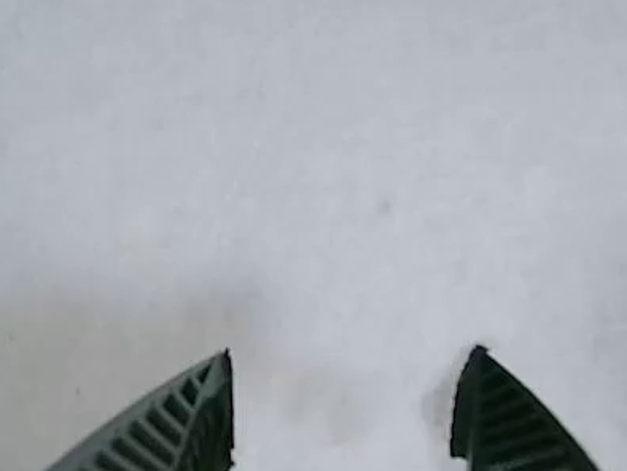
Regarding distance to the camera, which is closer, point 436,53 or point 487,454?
point 487,454

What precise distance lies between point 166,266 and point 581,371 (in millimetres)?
118

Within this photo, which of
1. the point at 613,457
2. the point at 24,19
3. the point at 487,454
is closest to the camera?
the point at 487,454

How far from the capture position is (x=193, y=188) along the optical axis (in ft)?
0.70

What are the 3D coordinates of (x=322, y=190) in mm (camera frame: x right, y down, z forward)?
(3, -14, 218)

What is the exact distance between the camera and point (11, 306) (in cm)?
18.8

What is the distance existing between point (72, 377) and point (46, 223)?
4.7cm

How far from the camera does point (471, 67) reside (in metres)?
0.25

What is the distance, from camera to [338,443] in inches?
7.19

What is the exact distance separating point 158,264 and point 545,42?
15.9 centimetres

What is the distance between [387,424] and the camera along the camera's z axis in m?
0.19

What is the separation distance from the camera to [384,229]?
0.21 meters

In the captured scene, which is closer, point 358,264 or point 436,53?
point 358,264

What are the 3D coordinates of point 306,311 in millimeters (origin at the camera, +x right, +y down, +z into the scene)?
(-2, 21, 199)

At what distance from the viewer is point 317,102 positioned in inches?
9.23

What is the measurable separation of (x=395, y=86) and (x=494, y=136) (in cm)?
3.6

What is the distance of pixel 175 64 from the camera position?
234mm

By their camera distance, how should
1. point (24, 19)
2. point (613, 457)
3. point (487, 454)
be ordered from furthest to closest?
point (24, 19) → point (613, 457) → point (487, 454)

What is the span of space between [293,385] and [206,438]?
78mm

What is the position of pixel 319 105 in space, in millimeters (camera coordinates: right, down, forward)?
(2, -42, 234)

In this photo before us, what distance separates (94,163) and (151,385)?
7.1 centimetres

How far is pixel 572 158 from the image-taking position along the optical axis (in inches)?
9.34

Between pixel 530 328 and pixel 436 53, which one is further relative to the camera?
pixel 436 53
